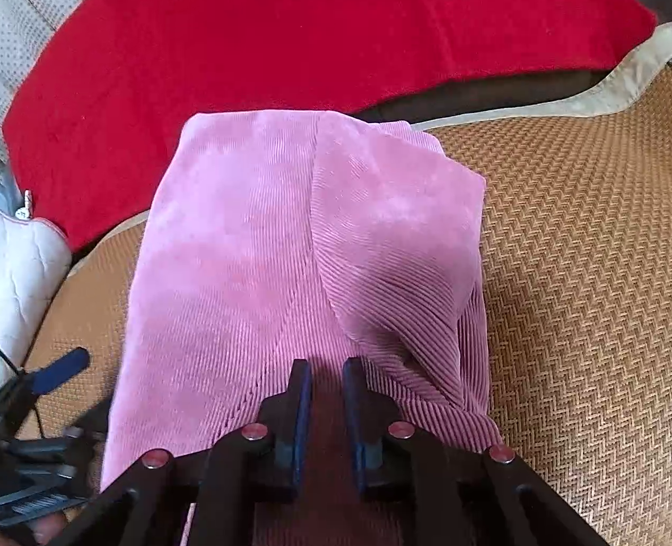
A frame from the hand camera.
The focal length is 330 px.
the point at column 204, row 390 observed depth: 4.8 in
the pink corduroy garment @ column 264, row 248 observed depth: 6.1 in
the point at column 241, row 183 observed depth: 7.0 in
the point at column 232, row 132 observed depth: 7.8 in
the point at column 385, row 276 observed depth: 5.2 in
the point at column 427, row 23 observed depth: 11.8 in
